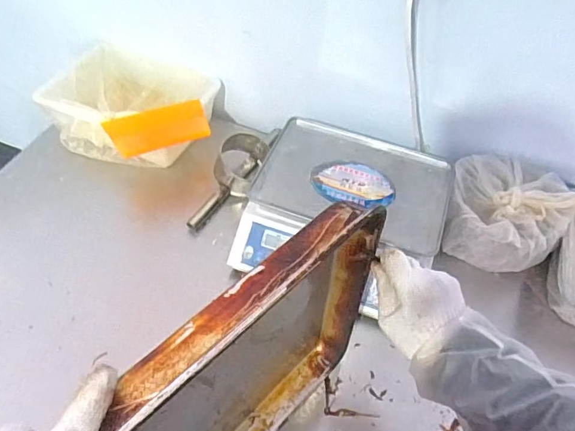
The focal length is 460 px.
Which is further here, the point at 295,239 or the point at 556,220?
the point at 556,220

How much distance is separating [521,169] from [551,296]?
23.9 centimetres

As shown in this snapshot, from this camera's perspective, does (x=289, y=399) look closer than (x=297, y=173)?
Yes

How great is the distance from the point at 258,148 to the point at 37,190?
44.1cm

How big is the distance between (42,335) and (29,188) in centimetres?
32.9

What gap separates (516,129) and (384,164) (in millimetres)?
253

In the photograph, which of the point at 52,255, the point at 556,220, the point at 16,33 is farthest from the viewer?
the point at 16,33

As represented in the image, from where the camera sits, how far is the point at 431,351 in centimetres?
46.2

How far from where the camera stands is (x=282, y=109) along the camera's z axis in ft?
3.312

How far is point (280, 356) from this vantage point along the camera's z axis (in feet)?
2.409

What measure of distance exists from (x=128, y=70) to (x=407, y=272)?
0.855 metres

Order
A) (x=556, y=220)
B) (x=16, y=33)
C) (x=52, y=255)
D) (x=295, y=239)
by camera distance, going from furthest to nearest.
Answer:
1. (x=16, y=33)
2. (x=52, y=255)
3. (x=556, y=220)
4. (x=295, y=239)

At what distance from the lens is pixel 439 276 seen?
46.6cm

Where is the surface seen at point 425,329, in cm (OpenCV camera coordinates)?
(14.0, 11.6, 46.0)

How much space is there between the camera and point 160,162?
0.991 meters

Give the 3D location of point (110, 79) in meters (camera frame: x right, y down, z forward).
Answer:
(-0.384, -0.297, 1.042)

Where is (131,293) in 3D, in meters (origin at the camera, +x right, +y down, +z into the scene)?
(-0.270, 0.135, 0.827)

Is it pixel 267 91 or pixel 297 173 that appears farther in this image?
pixel 267 91

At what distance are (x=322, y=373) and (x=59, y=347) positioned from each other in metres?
0.421

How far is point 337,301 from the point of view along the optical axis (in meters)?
0.617

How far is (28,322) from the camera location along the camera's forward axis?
78.2 centimetres

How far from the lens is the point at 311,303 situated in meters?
0.745

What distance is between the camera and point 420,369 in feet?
1.556
